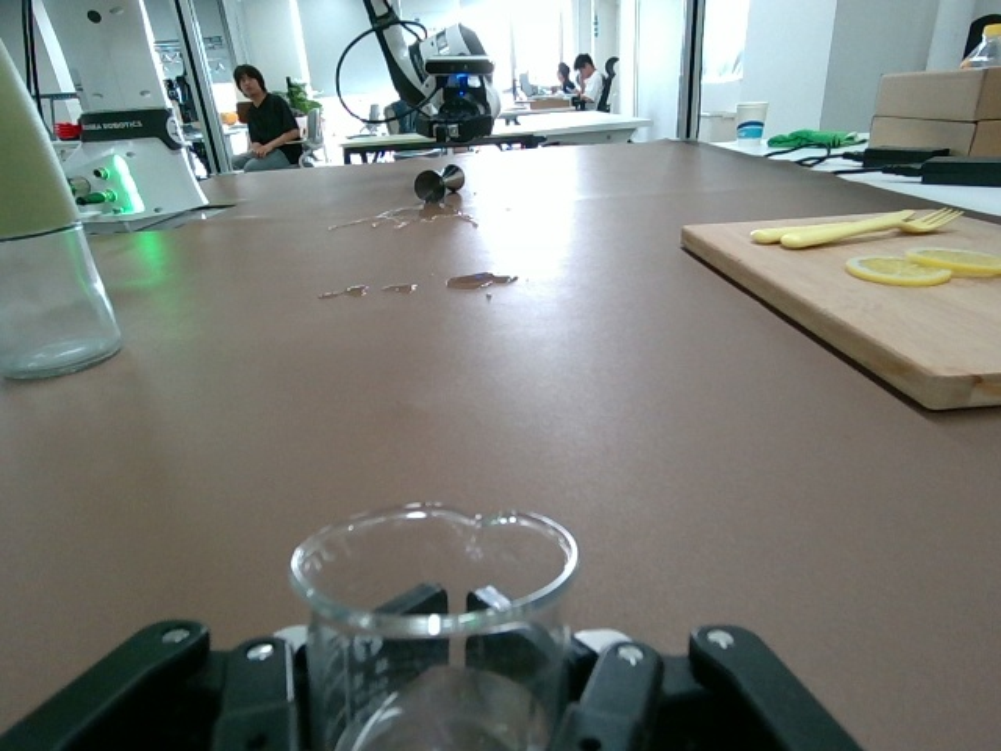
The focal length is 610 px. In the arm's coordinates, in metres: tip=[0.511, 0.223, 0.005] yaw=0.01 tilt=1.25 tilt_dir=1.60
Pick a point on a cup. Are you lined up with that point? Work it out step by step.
Cup: pixel (434, 587)
Where the gripper would land if lowered straight down: (465, 602)
Offset right in the picture ≈ -0.005 m
Offset up in the picture ≈ -0.013 m (measured in the arm's xy plane; from this camera angle, the point appears above the landing spot)
Picture right, in the arm's axes = (cos(yaw), sin(yaw)) = (cos(0.01), sin(0.01)) = (1.000, 0.010)
Picture up, in the arm's axes = (-sin(yaw), cos(yaw)) = (-0.010, 1.000)
Move = offset right · picture right + offset up · picture up = -0.005 · (1.000, 0.010) + (-0.013) · (-0.010, 1.000) = (-0.005, -0.013) m
New position = tip + move = (0.511, 0.223) + (-0.005, -0.013) = (0.506, 0.210) m
Distance to move = √((-0.005)² + (-0.013)²) = 0.014 m
Lined up (within 0.02 m)? 0.014 < 0.02, so yes
